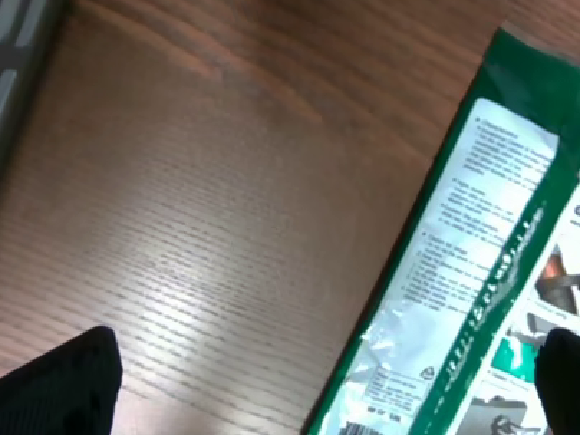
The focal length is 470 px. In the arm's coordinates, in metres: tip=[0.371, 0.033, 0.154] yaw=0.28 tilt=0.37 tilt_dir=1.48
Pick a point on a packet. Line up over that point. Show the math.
Packet: at (562, 160)
Going straight down, the gripper lands at: (282, 217)
Offset right in the picture ~ 0.152 m
Offset up in the picture ~ 0.033 m
Picture right, in the arm's axes = (cos(yaw), sin(yaw)) = (cos(0.28), sin(0.28)) = (0.961, 0.276)
Picture up, in the arm's axes = (-sin(yaw), cos(yaw)) = (-0.276, 0.961)
Move = offset right * picture right + offset up * picture up = 0.152 * (0.961, 0.276) + 0.033 * (-0.276, 0.961) = (0.137, 0.074) m
Target = tip + move = (0.371, 0.033) + (0.137, 0.074) = (0.508, 0.107) m
Distance to move = sqrt(0.137**2 + 0.074**2) = 0.156 m
Lined up to begin with (within 0.02 m)? 0.156 >= 0.02, so no
